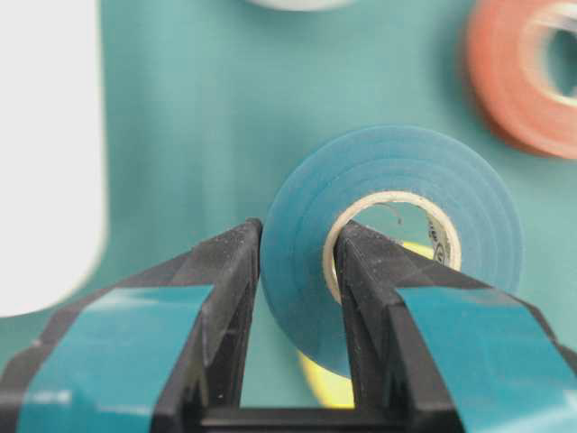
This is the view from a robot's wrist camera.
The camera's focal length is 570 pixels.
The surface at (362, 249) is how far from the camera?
About 116 mm.

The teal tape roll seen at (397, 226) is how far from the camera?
About 231 mm.

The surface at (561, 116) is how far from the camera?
About 212 mm.

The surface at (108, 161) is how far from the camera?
About 226 mm.

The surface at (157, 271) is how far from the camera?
About 114 mm.

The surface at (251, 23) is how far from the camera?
About 225 mm.

